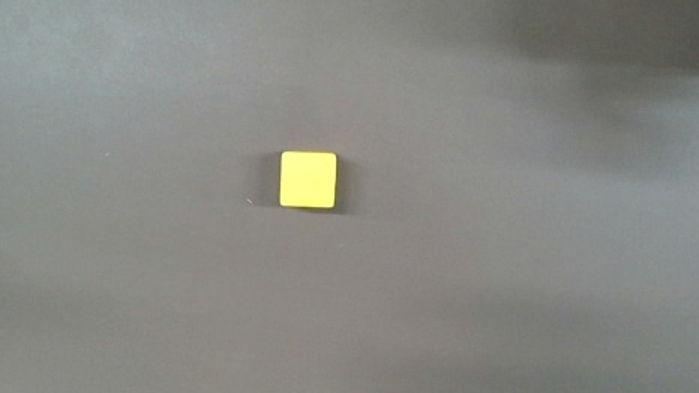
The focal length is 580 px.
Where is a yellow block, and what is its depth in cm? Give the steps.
Location: (308, 180)
Opposite edges: (309, 152), (309, 207)
Apparent size = 207 − 152 = 55 px
Actual size ≈ 5.1 cm
Distance from the camera = focal length × actual size / apparent size = 580 × 5.1 / 55 = 53.8 cm
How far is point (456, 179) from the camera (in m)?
0.579
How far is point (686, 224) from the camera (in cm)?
57.6
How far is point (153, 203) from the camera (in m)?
0.595
